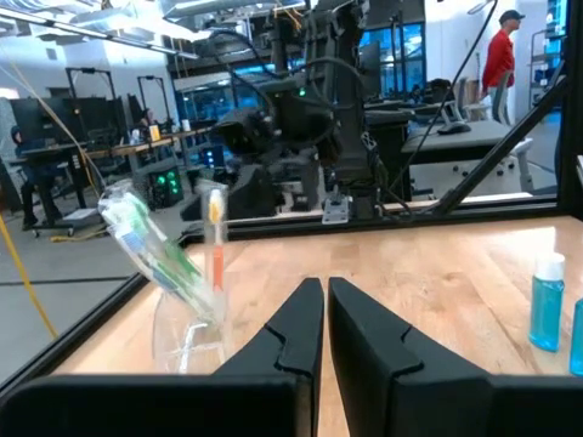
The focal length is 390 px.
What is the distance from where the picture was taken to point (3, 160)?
13.345 ft

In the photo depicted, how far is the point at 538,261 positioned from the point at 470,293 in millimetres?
137

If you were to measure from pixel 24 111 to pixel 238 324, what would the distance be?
4.503 metres

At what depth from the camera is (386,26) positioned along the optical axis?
374.1 centimetres

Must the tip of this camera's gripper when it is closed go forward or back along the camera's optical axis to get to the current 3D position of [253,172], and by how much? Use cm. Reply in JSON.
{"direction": "forward", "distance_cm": 30.5}

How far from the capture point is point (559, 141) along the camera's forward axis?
2.210ft

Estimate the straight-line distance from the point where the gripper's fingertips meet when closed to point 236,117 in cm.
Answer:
36.1

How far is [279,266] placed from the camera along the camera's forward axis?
0.640 metres

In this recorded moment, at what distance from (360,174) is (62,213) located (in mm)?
4555

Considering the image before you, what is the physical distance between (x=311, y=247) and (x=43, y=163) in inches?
164.26

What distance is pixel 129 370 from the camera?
416 mm

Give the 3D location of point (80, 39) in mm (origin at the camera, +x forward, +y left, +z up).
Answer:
(4611, 2502, 2127)

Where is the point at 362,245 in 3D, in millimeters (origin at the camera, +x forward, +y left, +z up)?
(677, -121, -47)

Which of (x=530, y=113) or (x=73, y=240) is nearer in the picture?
(x=530, y=113)

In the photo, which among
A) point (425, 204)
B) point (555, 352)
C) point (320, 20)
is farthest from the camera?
point (425, 204)

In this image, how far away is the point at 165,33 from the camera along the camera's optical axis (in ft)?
15.307

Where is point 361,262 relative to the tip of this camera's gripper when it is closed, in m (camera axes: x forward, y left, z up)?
(0.501, -0.100, -0.048)

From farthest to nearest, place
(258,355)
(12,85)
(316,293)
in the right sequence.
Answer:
(12,85) > (316,293) > (258,355)

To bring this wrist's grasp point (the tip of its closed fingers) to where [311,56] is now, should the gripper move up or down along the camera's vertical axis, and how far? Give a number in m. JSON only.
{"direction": "up", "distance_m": 0.259}

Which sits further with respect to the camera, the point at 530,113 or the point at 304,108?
the point at 530,113

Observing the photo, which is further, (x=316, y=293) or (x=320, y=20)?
(x=320, y=20)

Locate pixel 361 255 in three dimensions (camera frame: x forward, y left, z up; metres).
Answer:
(0.637, -0.112, -0.060)

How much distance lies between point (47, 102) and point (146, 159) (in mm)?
1116

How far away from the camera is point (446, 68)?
3894mm

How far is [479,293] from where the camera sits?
479 mm

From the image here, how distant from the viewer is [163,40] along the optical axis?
4.715m

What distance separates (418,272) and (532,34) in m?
4.304
